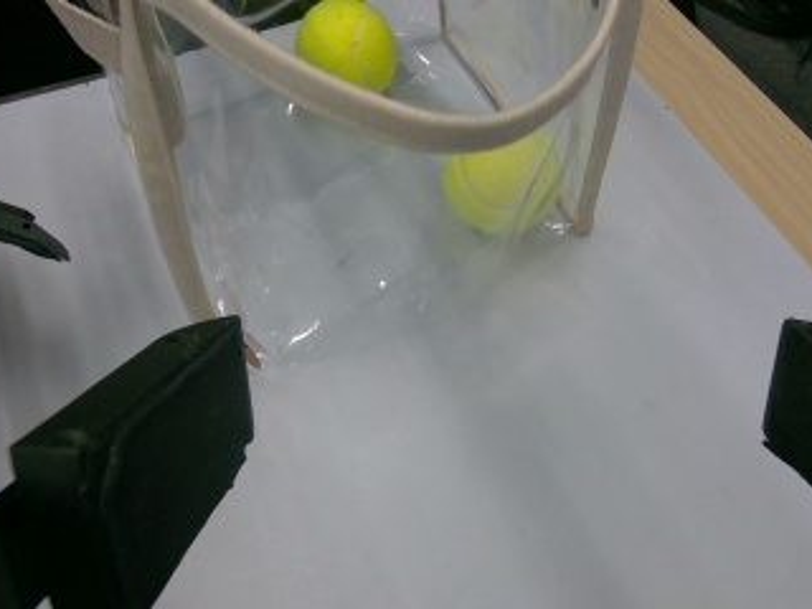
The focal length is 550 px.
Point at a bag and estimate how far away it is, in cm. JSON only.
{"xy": [351, 201], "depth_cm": 35.6}
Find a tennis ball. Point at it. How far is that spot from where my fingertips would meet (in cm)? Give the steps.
Where the fingertips would meet: at (504, 336), depth ≈ 11.2 cm
Tennis ball: at (501, 181), depth ≈ 36.4 cm
Ahead = object depth - fingertip depth = 36.4 - 11.2 = 25.2 cm
Right of the fingertips ≈ 1.8 cm
Down from the fingertips ≈ -8.7 cm
Straight-line distance = √(ahead² + right² + down²) = √(25.2² + 1.8² + (-8.7)²) = 26.7 cm
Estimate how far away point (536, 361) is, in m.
0.311
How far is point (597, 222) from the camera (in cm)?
35.4
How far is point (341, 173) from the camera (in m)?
0.367
